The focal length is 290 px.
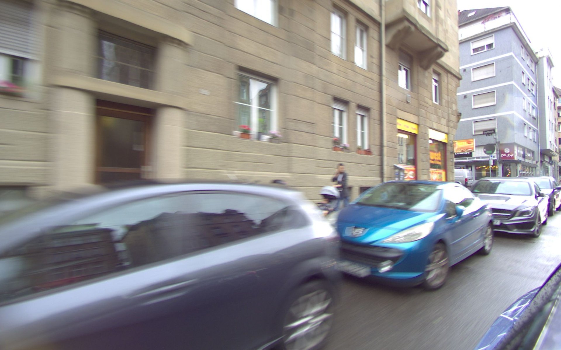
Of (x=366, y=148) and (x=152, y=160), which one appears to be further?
(x=366, y=148)

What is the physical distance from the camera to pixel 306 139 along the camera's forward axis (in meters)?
8.86

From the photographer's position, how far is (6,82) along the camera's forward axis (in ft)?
16.0

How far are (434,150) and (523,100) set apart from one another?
75.6ft

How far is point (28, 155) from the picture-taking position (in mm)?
4705

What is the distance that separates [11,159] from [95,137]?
1290 millimetres

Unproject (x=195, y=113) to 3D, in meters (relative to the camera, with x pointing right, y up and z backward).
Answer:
(-1.82, 1.27, -6.54)

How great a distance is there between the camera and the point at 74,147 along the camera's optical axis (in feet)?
16.3

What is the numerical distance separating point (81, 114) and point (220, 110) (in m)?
2.85

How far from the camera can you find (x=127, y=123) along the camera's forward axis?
19.6 feet

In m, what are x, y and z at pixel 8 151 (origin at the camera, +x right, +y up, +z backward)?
(-4.21, 0.31, -4.55)

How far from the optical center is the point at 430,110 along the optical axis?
14944 millimetres

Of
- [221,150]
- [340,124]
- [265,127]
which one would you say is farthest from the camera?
[340,124]

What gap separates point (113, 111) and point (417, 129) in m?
13.1

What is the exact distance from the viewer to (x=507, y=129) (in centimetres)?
2831

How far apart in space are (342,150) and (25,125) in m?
8.30

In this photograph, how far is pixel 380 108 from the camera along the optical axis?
466 inches

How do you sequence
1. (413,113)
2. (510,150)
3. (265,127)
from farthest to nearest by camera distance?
1. (510,150)
2. (413,113)
3. (265,127)

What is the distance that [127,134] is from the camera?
233 inches

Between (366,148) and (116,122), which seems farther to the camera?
(366,148)

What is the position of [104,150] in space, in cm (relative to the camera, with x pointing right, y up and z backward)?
(-339, 40, -570)

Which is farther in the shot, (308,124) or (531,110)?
(531,110)

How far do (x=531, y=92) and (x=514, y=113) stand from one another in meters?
8.07
